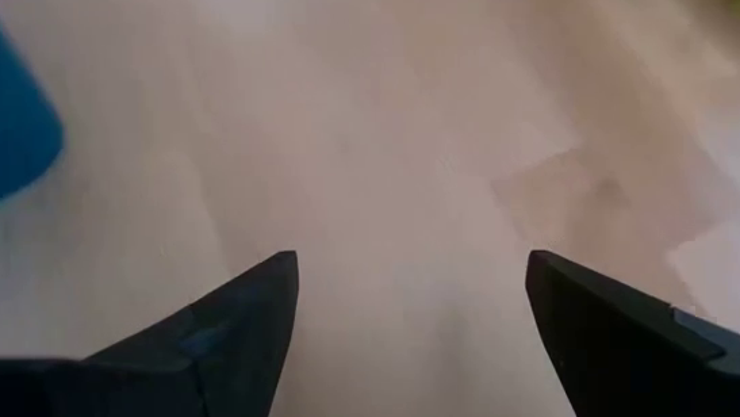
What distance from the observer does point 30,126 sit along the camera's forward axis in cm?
12.9

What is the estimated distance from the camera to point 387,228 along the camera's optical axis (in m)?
0.148

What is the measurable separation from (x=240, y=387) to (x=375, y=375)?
2.43 inches

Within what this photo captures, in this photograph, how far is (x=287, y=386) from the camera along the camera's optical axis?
126mm

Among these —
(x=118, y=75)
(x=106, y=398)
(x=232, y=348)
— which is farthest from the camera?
(x=118, y=75)

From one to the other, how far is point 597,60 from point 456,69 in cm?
6.5

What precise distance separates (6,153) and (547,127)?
183 mm

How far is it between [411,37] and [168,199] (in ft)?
0.379

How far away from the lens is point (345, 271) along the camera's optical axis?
5.55 inches

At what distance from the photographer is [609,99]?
180 millimetres

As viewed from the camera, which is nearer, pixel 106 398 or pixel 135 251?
pixel 106 398

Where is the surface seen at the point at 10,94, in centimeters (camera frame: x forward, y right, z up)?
(11.7, -9.9, 3.1)

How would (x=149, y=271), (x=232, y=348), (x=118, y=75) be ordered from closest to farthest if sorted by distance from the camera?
(x=232, y=348) → (x=149, y=271) → (x=118, y=75)

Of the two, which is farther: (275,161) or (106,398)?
(275,161)

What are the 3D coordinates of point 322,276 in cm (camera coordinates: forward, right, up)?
(14.0, -1.5, -2.2)

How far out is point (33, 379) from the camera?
3.6 cm

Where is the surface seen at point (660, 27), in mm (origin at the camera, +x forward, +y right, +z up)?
(200, 136, 84)

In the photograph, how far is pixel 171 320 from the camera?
0.231 feet

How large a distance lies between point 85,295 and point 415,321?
100mm

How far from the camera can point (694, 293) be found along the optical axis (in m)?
0.151

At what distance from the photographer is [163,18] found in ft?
0.563

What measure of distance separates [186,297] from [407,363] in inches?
2.77

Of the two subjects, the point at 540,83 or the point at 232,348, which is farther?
the point at 540,83
